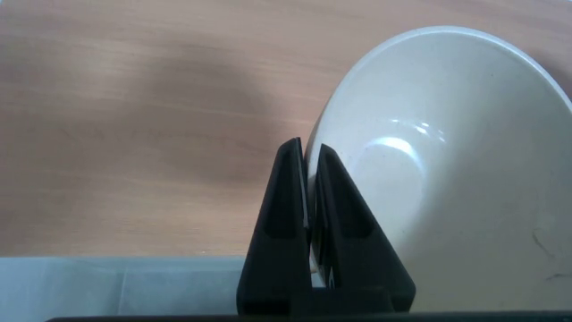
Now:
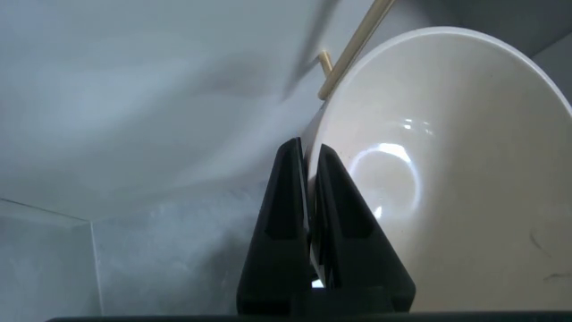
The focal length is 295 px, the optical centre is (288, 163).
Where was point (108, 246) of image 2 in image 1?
[126, 292]
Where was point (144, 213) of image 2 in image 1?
[160, 272]
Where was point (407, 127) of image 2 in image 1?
moved
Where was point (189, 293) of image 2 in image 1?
out of view
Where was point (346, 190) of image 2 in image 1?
on the gripper
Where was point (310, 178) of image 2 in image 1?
on the gripper
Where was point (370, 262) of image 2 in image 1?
on the gripper
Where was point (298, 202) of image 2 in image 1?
on the gripper
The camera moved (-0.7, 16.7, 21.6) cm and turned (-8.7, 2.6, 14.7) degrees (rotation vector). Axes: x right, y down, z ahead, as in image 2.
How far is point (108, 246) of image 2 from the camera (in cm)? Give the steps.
In image 1: (126, 292)
Lens distortion: small
Corrected for the turn = (126, 292) rotated by (8.7, -2.6, -14.7) degrees = (150, 281)
Shift in x = 150 − 108 = 42 px
Pixels from centre = 150 − 288 = -138 px
Depth = (focal length × move right − pixels from centre × move ahead) / shift = (295 × (-0.7) − (-138) × 21.6) / 42 = (-206.5 − (-2980.8)) / 42 = 2774.3 / 42 = 66.1 cm
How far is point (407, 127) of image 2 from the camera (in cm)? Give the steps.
In image 1: it moved, so can't triangulate
Depth by eye ≈ 16.3 cm
